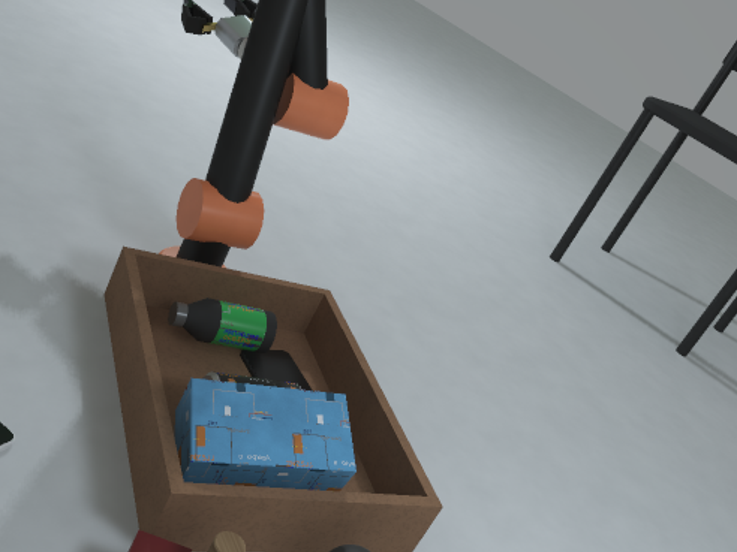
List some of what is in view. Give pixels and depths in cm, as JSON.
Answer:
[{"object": "bottle", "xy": [225, 323], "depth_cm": 100.4}]

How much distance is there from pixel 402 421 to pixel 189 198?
1.366ft

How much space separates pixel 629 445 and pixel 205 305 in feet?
2.55

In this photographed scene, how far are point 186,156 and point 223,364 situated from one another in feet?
2.06

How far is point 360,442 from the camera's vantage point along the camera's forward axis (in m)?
1.00

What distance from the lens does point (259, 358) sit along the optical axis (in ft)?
3.47

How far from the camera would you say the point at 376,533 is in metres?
0.85

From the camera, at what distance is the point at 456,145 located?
259.6 centimetres

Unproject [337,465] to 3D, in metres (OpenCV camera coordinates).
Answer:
(-0.030, 0.186, 0.795)

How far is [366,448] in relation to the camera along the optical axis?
98.3 centimetres

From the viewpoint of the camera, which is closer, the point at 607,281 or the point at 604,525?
the point at 604,525

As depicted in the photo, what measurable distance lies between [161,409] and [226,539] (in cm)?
16.6

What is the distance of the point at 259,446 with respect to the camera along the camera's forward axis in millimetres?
773

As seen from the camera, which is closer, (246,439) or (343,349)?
(246,439)

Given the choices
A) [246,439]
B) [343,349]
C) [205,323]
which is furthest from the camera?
[343,349]

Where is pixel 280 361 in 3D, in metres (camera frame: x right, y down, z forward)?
(-0.116, 0.113, 1.074)

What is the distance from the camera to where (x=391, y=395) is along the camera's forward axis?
1149 millimetres

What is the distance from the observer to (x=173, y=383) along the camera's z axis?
94.8 cm
